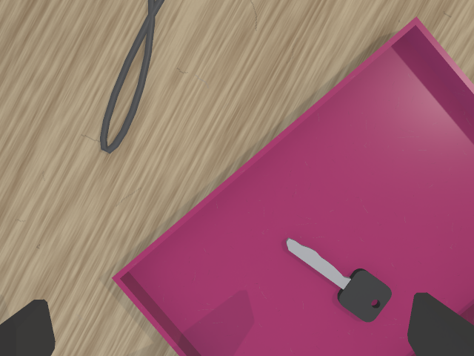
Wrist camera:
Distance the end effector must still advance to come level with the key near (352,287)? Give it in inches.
2.1
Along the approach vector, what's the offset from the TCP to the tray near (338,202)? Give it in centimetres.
6.7
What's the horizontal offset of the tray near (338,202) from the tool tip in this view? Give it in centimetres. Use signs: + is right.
+4.9
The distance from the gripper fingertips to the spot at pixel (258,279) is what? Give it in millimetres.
65
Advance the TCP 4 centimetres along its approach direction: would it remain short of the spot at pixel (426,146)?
Yep
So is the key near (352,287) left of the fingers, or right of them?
right
